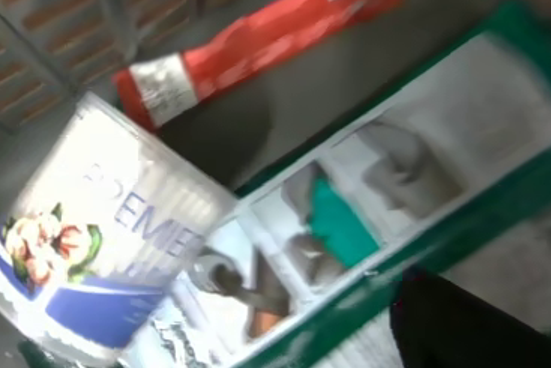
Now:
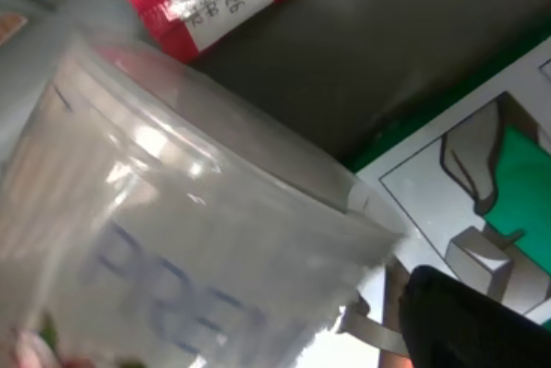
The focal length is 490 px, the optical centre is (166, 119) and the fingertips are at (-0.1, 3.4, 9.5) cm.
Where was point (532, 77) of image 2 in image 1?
[327, 152]
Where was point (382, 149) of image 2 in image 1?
[252, 189]
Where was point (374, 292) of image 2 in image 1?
[245, 269]
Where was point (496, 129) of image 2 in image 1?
[310, 179]
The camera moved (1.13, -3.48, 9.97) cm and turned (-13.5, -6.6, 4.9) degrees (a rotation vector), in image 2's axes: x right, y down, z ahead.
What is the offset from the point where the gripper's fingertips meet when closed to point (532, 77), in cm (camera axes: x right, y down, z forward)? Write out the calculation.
Match in image 1: (327, 152)
Lens distortion: small
Without the rotation = (327, 152) rotated by (13.5, 6.6, -4.9) degrees = (393, 17)
Parallax in x = 393 - 532 = -139 px
Pixels from centre = 393 - 166 = 227 px
Depth = (focal length * move right - pixels from centre * move ahead) / parallax = (490 * 1.13 - 227 * 9.97) / (-139) = (553.7 - 2263.19) / (-139) = -1709.49 / (-139) = 12.3 cm
Right of the camera = (x - centre x) * depth / focal length = (532 - 166) * 12.3 / 490 = 9.2 cm
Down from the camera = (y - centre y) * depth / focal length = (77 - 119) * 12.3 / 490 = -1.1 cm
From the fingertips = (right, down, depth) - fingertips = (9.2, -1.1, 12.3) - (-0.1, 3.4, 9.5) = (9.3, -4.5, 2.8) cm
Between the fingers? no
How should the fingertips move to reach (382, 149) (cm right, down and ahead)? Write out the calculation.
Match in image 1: (252, 189)
Lens distortion: small
Without the rotation = (252, 189) rotated by (13.5, 6.6, -4.9) degrees = (312, 63)
Parallax in y = 63 - 149 = -86 px
Pixels from centre = 63 - 119 = -56 px
Depth = (focal length * move down - pixels from centre * move ahead) / parallax = (490 * (-3.48) - (-56) * 9.97) / (-86) = (-1705.2 - (-558.32)) / (-86) = -1146.88 / (-86) = 13.3 cm
Right of the camera = (x - centre x) * depth / focal length = (382 - 166) * 13.3 / 490 = 5.9 cm
Down from the camera = (y - centre y) * depth / focal length = (149 - 119) * 13.3 / 490 = 0.8 cm
From the fingertips = (right, down, depth) - fingertips = (5.9, 0.8, 13.3) - (-0.1, 3.4, 9.5) = (6.0, -2.6, 3.8) cm
Between the fingers? no
